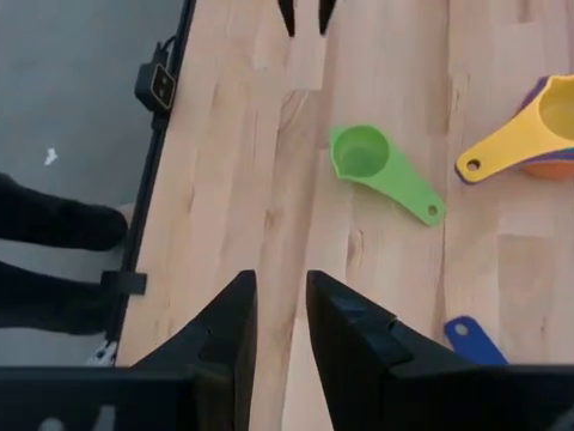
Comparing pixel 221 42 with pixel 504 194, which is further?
pixel 221 42

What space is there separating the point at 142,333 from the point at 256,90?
1.064ft

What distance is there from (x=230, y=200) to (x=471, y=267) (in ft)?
0.855

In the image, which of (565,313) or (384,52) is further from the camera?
(384,52)

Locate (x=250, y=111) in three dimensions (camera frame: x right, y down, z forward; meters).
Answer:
(-0.047, -0.129, 0.482)

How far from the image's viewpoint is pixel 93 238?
114.0 centimetres

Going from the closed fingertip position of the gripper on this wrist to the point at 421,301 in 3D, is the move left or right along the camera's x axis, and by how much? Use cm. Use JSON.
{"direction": "right", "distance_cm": 12.9}

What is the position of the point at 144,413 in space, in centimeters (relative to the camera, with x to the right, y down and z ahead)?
(-1.3, 1.8, 3.4)

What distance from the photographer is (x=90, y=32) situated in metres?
1.759

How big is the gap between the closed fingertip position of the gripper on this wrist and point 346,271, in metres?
0.305

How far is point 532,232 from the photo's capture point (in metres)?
0.389

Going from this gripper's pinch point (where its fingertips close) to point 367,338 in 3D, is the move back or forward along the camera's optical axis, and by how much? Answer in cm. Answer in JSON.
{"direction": "back", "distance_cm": 3.9}

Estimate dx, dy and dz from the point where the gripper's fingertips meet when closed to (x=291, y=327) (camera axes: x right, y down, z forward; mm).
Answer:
(4, 95, 288)

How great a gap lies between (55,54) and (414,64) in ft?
6.271

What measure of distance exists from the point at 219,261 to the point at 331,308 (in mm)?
356

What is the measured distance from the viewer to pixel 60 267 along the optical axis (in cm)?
129.5

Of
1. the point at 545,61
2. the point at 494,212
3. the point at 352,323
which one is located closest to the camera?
the point at 352,323

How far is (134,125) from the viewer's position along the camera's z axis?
60.71 inches

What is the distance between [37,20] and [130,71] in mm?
736

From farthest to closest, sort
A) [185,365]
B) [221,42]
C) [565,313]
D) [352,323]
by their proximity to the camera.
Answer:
[221,42], [565,313], [352,323], [185,365]

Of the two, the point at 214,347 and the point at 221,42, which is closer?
the point at 214,347

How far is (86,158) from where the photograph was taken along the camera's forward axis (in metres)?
1.539

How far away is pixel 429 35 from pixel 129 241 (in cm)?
43.4

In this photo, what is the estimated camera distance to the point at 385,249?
406mm

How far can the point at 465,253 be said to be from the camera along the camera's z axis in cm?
39.2

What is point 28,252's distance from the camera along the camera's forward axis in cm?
133.5

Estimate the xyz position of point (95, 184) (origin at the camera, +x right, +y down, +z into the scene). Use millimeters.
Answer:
(-777, -124, 1492)
